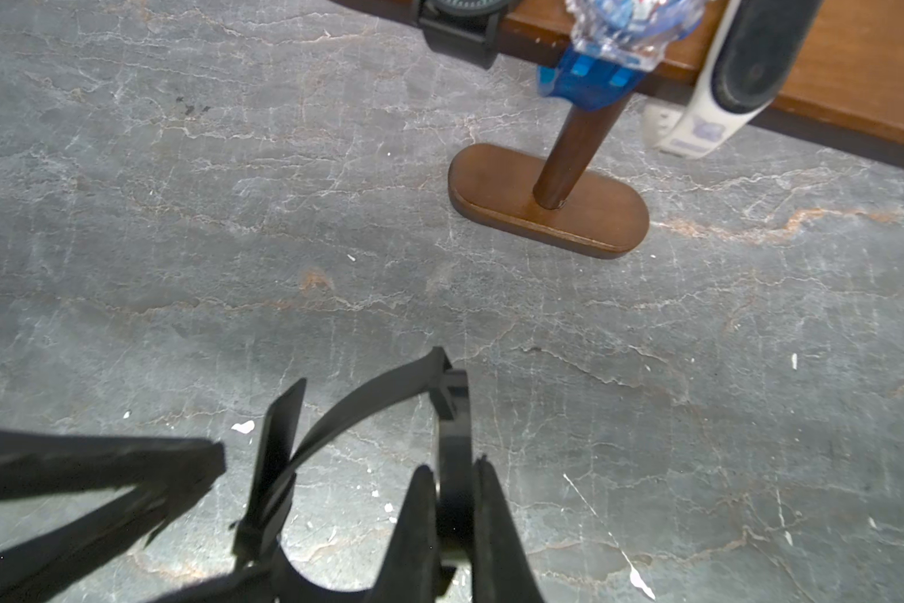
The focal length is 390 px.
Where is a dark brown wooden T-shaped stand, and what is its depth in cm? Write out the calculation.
Position in the image: (573, 209)
Opposite edges: (452, 204), (611, 178)
Apparent span = √((611 − 452)² + (204 − 178)²) = 161 px
Real span ≈ 10.1 cm
Distance from the camera = focal length × real span / apparent span = 390 × 10.1 / 161 = 24.5 cm
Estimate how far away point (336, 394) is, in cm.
21.7
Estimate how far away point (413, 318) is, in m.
0.231
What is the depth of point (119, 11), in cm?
28.7
